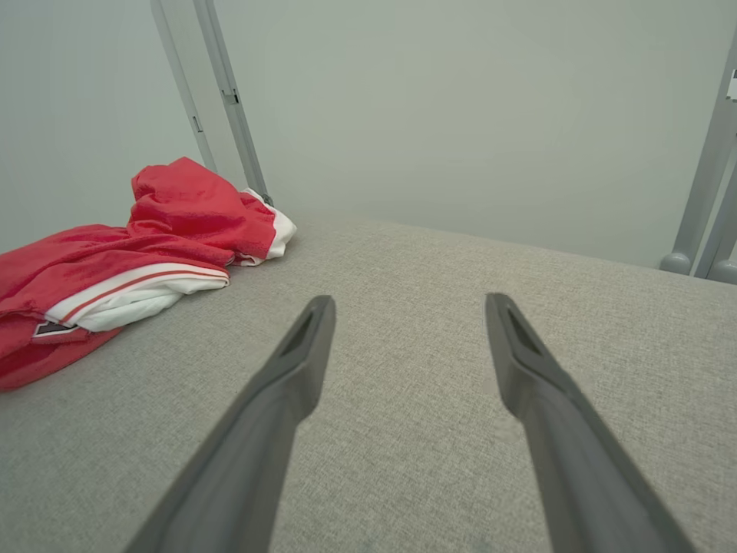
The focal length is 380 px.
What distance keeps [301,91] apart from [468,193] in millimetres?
431

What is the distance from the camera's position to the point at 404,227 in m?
0.47

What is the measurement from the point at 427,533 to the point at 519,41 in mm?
633

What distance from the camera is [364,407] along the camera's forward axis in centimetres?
22.5

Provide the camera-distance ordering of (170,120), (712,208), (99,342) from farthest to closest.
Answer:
1. (170,120)
2. (712,208)
3. (99,342)

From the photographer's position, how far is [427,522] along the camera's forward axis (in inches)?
6.55

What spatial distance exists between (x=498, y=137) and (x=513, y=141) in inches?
1.03

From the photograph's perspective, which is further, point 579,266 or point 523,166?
point 523,166

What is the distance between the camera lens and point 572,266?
33.7 centimetres

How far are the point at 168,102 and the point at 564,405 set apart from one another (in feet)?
3.22

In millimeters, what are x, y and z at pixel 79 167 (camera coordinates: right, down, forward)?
(-533, -201, 721)

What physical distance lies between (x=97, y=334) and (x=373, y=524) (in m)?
0.28

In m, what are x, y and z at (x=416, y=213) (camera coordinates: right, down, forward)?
(0.104, -0.134, 0.808)

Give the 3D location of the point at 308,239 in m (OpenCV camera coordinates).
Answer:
(-0.070, -0.043, 0.453)

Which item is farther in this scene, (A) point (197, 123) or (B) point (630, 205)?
(A) point (197, 123)

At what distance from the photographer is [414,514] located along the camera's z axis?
17.0cm

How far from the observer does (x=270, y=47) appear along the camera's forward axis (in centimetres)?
81.9

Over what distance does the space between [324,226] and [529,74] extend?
0.39 m

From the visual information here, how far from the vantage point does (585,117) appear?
539 millimetres

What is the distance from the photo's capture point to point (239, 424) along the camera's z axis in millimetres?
70

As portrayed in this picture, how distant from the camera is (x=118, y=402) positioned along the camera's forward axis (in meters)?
0.27

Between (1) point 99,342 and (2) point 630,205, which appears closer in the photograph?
(1) point 99,342

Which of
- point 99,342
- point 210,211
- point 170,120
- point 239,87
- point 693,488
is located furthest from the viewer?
point 239,87
